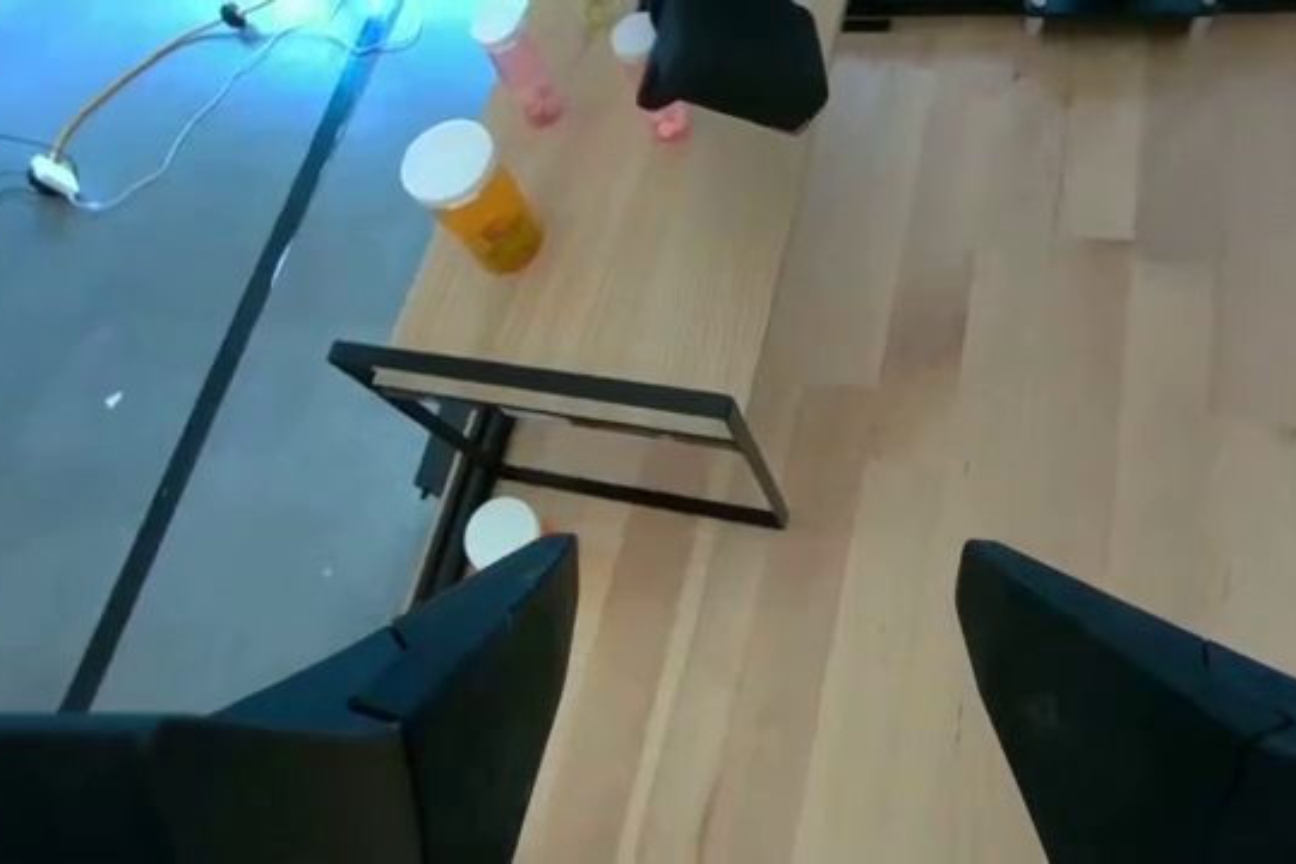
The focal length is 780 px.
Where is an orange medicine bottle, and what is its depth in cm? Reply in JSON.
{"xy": [462, 183], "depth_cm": 35.5}
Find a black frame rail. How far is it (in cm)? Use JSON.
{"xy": [471, 430], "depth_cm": 52.3}
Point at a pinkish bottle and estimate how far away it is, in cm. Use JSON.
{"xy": [505, 49], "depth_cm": 39.2}
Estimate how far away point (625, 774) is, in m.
0.441
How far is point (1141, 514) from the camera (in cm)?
43.2
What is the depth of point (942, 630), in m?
0.433
